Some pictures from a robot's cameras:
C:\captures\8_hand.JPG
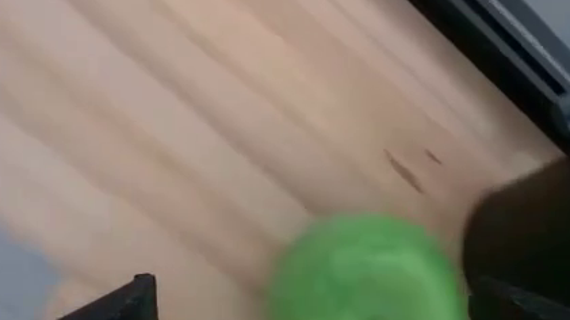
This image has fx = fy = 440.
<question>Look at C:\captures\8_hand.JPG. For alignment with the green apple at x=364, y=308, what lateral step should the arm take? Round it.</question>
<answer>Right by 2 cm.</answer>
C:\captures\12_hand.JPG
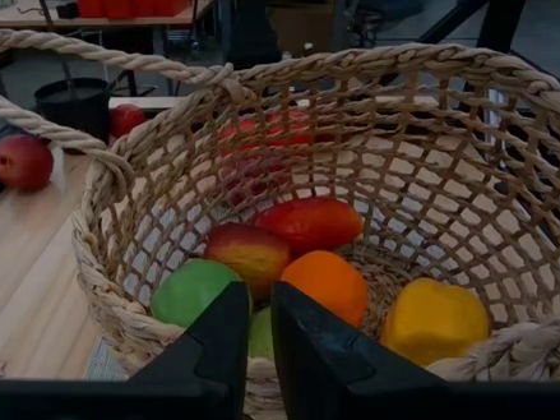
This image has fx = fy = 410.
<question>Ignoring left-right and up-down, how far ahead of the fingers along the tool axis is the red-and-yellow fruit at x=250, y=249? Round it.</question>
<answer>20 cm.</answer>
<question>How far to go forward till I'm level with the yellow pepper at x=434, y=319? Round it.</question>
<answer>16 cm.</answer>
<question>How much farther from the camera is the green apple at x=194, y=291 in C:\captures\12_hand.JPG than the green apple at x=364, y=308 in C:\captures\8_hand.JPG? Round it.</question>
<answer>15 cm.</answer>
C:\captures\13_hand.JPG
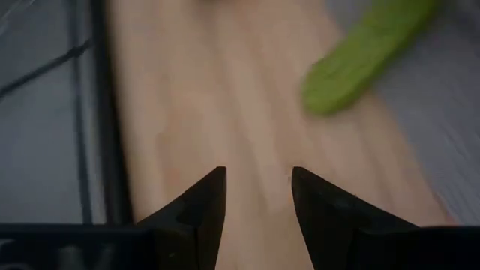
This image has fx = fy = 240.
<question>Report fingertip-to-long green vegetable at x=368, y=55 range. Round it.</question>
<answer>12 cm.</answer>
